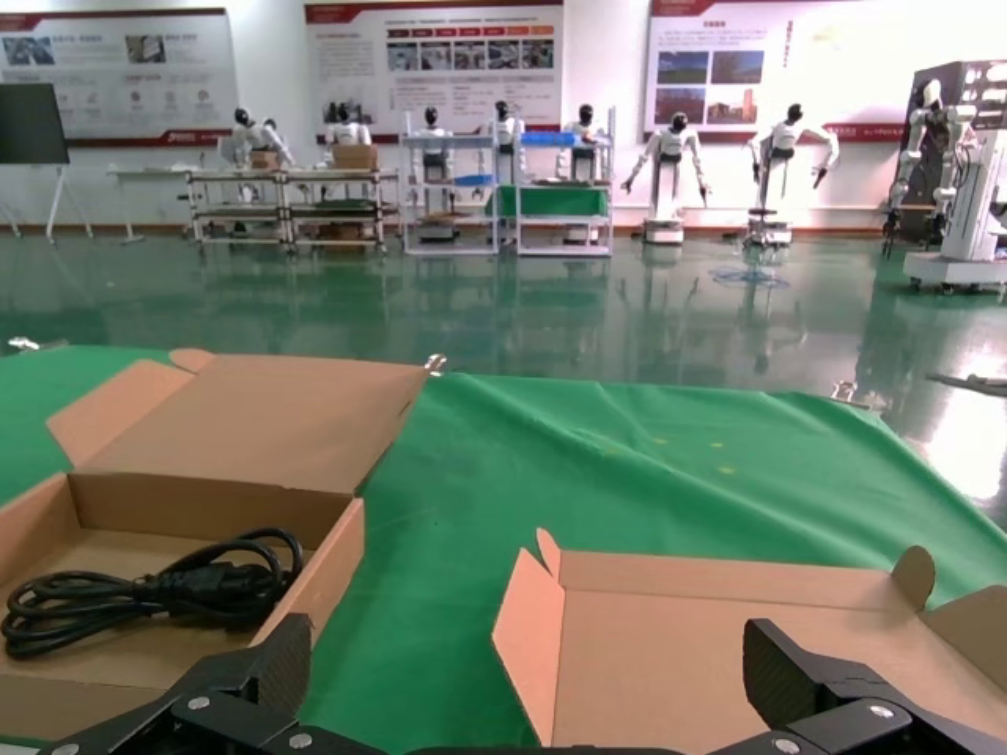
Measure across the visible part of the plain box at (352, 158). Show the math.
Physical span ≈ 38.7 cm
Edge pixels: (332, 158), (376, 158)
Span in the image = 376 - 332 = 44 px
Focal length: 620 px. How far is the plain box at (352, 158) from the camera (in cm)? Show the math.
Distance = focal length × physical span / span in the image = 620 × 38.7 / 44 = 545.3 cm
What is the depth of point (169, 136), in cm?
592.3
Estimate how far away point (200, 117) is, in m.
5.865
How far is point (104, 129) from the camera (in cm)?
597.2
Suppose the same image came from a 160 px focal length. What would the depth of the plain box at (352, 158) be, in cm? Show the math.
Distance = focal length × physical span / span in the image = 160 × 38.7 / 44 = 140.7 cm
